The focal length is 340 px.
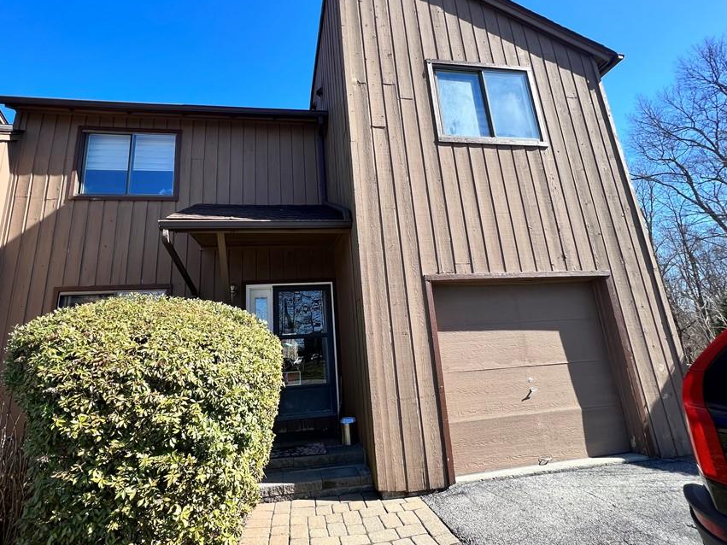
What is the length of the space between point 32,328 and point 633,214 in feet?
22.8

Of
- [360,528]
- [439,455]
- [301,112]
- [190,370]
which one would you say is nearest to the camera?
[190,370]

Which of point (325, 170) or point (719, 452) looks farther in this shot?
point (325, 170)

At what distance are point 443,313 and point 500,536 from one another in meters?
2.07

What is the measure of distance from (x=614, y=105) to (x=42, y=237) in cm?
940

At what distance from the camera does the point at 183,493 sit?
1.96 metres

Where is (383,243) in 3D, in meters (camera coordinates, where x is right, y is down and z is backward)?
(0.21, -0.35, -4.03)

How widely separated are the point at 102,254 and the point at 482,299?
18.0 feet

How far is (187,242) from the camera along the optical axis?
16.6 ft

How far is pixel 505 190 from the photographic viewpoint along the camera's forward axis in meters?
4.72

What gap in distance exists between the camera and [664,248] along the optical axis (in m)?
13.4

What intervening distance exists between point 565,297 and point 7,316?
7.59 metres

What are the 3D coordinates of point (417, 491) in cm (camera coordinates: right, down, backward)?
(51, 219, -350)

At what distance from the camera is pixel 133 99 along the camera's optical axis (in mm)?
5333

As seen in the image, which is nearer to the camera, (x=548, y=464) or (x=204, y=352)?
(x=204, y=352)

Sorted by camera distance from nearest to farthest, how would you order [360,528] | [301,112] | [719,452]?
[719,452]
[360,528]
[301,112]

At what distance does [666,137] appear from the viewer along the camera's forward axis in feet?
47.4

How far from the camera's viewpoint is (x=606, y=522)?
2953 millimetres

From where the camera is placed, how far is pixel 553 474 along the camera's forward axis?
3898 millimetres

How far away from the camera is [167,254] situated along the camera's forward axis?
16.3ft

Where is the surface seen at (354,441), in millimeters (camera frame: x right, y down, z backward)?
(-142, 2211, -4493)

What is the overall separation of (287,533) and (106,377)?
1972 mm

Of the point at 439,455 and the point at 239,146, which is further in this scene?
the point at 239,146
